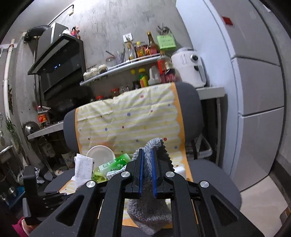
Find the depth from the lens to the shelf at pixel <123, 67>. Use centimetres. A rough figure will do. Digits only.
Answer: 79
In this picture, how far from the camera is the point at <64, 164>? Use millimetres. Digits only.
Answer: 1244
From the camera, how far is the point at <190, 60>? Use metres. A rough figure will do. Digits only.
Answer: 0.61
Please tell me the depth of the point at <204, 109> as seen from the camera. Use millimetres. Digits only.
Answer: 848
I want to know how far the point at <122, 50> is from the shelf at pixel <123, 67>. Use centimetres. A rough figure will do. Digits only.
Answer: 20
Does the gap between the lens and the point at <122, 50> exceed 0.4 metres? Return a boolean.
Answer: true
